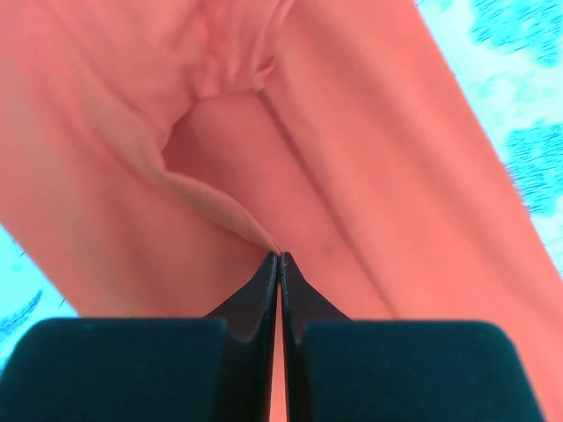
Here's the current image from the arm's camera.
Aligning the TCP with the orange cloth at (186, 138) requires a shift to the left.
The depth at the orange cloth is sixteen centimetres.
